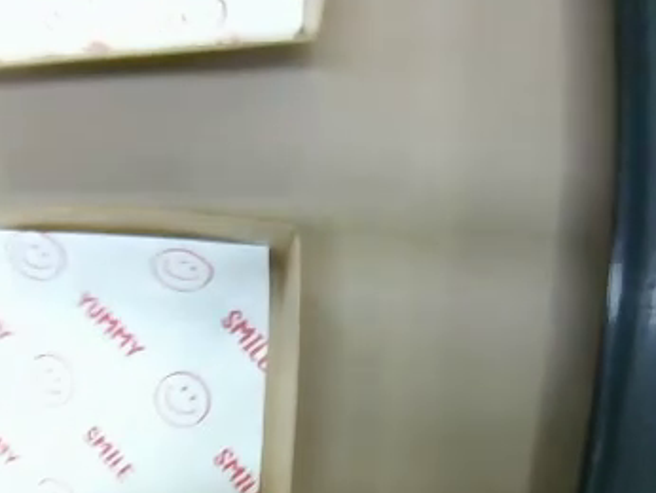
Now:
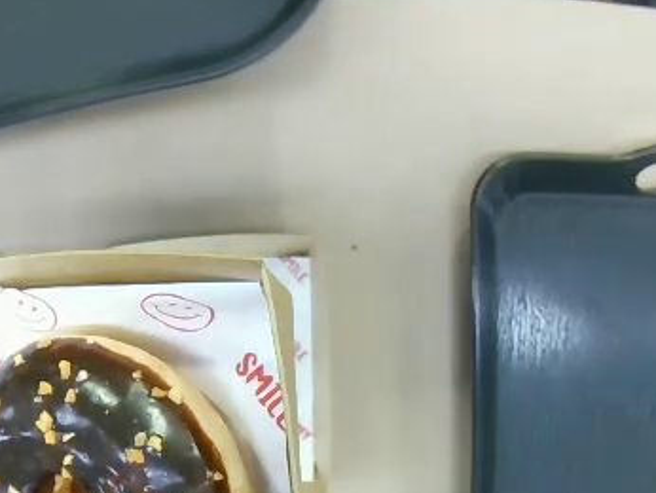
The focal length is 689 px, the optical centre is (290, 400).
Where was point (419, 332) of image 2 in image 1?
out of view
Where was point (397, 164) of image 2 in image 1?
out of view
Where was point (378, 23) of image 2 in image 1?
out of view
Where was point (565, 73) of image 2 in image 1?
out of view
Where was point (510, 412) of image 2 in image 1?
out of view
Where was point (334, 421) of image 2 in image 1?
out of view
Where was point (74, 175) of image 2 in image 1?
out of view
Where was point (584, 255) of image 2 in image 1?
out of view
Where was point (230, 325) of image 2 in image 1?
moved
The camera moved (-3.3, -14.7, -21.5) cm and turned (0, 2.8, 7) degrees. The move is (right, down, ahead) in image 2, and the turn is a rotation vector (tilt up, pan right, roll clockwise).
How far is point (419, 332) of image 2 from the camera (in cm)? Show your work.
Same point in image 1: out of view, so can't triangulate
Estimated depth ≈ 38.0 cm
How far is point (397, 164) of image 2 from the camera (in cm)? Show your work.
Same point in image 1: out of view, so can't triangulate
Estimated depth ≈ 36.1 cm
